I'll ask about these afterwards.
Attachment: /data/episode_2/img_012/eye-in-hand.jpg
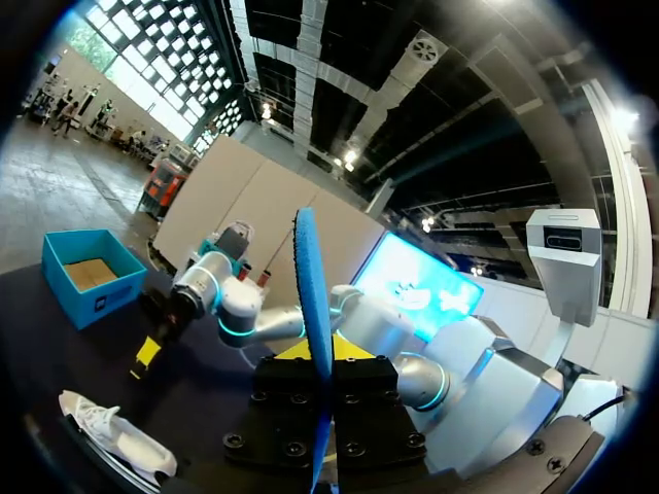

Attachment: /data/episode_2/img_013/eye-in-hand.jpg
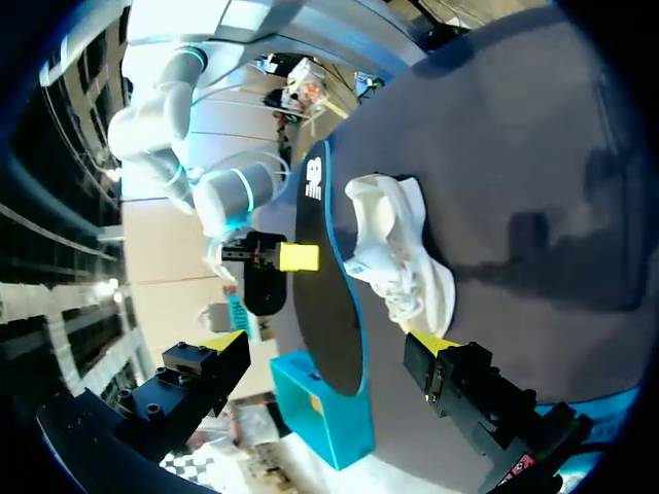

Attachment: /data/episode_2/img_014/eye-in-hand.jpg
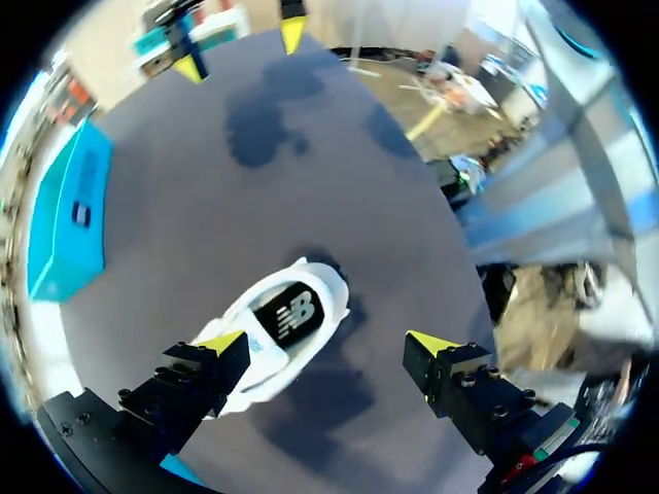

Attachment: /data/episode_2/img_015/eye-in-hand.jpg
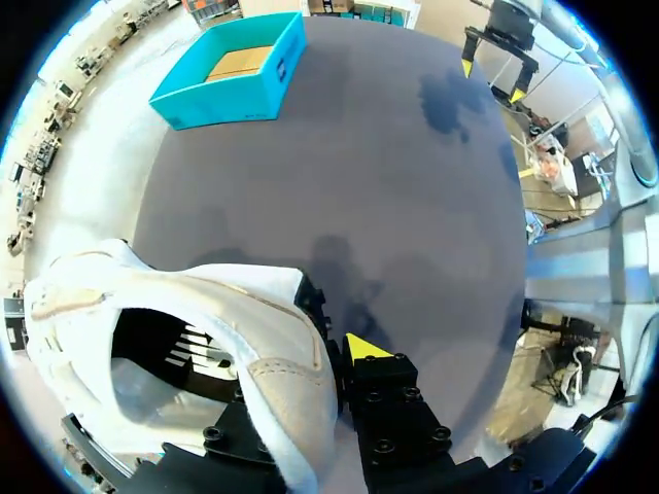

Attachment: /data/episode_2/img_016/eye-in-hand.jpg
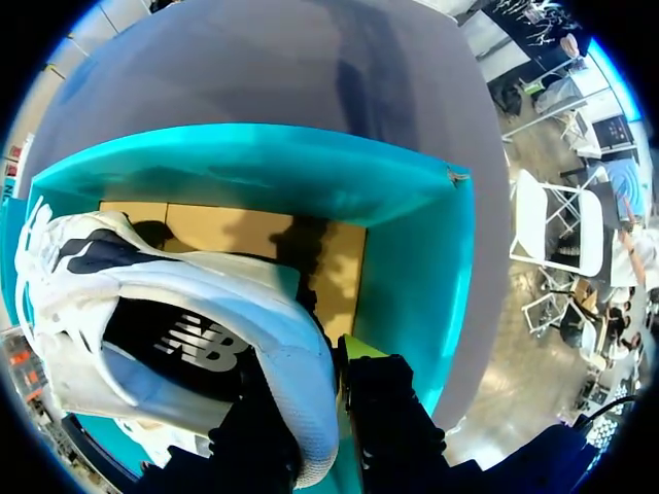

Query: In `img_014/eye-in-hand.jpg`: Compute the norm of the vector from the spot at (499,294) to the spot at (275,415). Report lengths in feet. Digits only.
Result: 3
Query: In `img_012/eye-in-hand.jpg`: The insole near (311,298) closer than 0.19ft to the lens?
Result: No.
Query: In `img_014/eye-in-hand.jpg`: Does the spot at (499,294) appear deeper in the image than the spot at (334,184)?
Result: Yes.
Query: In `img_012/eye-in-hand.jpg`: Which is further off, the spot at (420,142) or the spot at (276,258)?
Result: spot at (420,142)
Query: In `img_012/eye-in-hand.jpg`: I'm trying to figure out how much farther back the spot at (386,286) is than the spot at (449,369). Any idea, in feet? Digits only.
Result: 5
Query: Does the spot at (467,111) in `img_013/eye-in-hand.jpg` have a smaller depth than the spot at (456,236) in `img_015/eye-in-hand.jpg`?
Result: Yes.
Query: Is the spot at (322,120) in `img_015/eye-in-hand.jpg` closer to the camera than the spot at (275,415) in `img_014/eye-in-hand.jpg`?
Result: No.
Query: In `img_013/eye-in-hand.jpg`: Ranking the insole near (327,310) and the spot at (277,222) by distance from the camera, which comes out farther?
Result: spot at (277,222)
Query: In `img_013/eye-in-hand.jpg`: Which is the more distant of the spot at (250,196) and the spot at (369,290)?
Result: spot at (369,290)
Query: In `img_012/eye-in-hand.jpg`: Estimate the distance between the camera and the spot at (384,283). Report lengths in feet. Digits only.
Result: 6
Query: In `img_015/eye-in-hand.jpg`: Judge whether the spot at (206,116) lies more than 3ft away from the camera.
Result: No.
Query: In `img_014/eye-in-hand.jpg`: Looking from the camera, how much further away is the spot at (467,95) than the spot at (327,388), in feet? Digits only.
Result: 3
